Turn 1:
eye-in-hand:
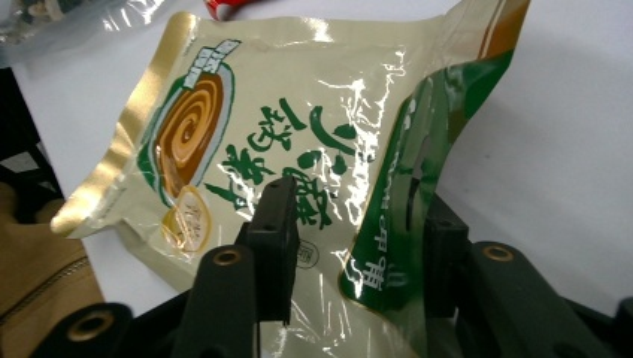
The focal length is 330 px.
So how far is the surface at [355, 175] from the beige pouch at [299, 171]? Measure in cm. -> 1.8
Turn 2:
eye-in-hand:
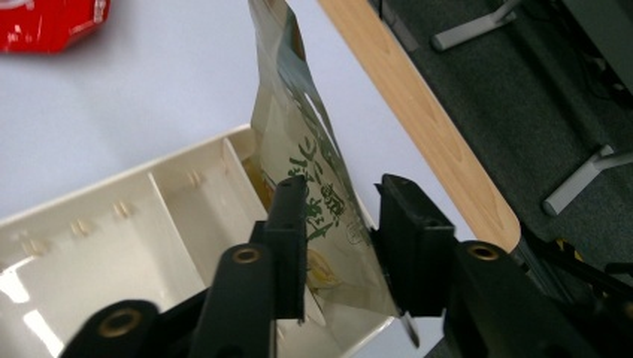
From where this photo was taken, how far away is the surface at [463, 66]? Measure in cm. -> 132.7
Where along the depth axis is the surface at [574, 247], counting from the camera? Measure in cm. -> 125.6
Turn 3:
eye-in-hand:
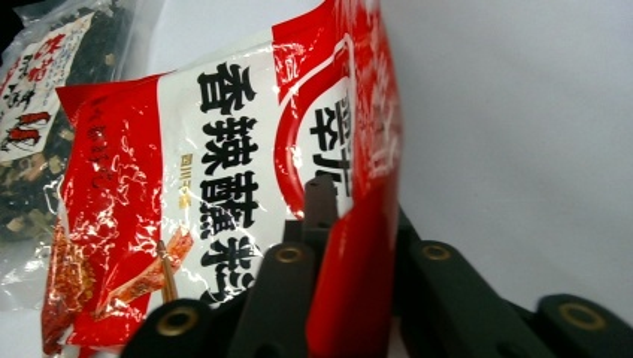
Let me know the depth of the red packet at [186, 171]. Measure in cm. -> 14.6
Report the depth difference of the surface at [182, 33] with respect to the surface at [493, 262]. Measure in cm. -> 11.6
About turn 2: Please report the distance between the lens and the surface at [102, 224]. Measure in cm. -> 21.4
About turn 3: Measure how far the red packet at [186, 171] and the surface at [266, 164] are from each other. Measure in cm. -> 4.0
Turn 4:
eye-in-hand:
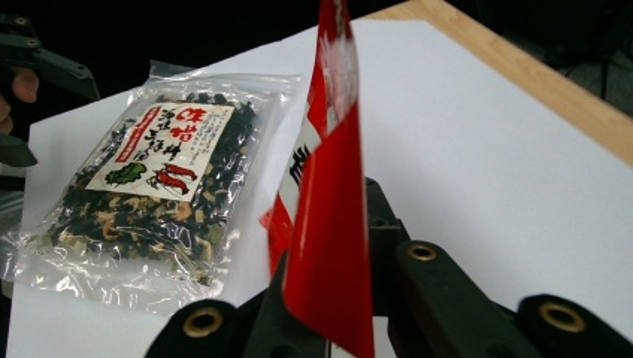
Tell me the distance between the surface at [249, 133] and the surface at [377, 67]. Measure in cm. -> 17.3
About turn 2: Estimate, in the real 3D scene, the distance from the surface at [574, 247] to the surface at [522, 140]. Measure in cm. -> 45.8
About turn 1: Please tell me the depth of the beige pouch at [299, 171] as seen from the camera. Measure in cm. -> 10.1
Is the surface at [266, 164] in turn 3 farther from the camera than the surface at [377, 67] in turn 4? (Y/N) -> N
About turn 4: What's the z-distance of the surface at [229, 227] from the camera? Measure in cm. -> 26.6
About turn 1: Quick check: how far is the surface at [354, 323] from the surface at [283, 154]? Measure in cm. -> 5.8
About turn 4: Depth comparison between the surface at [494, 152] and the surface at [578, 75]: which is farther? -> surface at [578, 75]
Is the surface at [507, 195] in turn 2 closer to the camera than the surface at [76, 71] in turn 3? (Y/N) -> N
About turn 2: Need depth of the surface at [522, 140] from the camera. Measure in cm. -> 132.7
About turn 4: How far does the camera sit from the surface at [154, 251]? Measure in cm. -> 25.1
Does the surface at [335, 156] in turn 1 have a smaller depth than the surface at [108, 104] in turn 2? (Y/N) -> Y
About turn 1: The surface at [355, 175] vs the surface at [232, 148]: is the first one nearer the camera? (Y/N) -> Y
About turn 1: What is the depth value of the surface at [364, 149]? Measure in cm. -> 9.5
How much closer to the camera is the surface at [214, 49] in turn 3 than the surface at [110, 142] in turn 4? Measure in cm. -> 13.3
